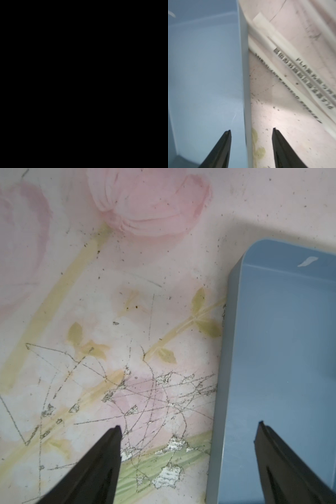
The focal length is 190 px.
In the pointing direction, the distance still to close between the jaws and the storage box at x=299, y=357 is 11.5 cm.
Compared with the jaws, the storage box at x=299, y=357 is off to the right.
